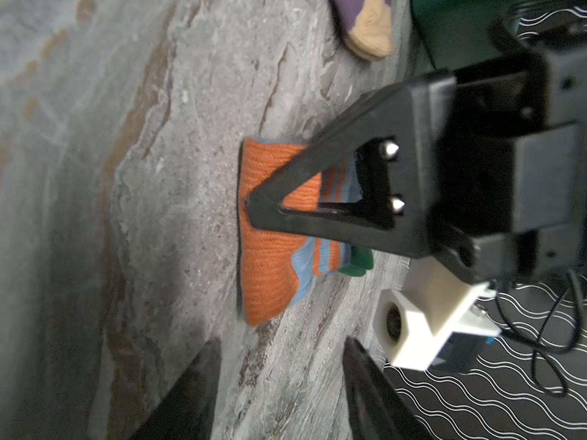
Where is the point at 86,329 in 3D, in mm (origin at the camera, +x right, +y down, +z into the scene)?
(-70, 34, 80)

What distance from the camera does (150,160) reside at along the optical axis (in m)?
0.085

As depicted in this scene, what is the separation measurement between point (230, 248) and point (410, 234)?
83 millimetres

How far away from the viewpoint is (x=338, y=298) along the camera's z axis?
26.7 centimetres

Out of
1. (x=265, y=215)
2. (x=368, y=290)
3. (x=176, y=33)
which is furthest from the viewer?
(x=368, y=290)

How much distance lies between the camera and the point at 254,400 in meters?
0.175

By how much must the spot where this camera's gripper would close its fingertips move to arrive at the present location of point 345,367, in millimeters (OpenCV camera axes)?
(26, 6, 3)

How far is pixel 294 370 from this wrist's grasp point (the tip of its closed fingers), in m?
0.143

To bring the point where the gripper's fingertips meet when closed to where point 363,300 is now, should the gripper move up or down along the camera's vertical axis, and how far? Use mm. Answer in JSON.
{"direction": "down", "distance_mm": 55}

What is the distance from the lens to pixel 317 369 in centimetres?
26.2

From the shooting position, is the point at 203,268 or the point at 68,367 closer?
the point at 68,367

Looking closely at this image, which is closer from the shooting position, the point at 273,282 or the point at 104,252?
the point at 104,252

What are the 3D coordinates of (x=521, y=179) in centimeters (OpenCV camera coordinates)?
(6.3, -1.1, 7.1)

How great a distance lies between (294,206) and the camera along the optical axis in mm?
116

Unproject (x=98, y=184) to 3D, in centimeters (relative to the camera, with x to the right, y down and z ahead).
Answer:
(-6.1, -1.0, 7.4)

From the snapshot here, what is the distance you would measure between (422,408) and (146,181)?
776mm

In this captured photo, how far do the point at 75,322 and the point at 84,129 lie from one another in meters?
0.057

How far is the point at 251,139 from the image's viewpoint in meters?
0.110

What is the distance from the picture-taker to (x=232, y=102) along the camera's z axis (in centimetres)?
10.6

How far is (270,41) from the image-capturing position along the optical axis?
0.116 metres

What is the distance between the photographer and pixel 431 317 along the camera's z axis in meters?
0.130

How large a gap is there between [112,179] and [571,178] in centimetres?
13.3

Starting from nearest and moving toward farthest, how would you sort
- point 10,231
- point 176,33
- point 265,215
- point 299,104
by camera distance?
point 10,231, point 176,33, point 265,215, point 299,104

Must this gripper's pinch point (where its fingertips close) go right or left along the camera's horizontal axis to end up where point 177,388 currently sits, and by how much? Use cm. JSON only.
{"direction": "left", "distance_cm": 2.6}

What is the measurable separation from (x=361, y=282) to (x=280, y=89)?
0.256m

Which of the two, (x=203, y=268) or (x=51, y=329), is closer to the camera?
(x=51, y=329)

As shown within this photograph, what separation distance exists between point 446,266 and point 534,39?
2.73 inches
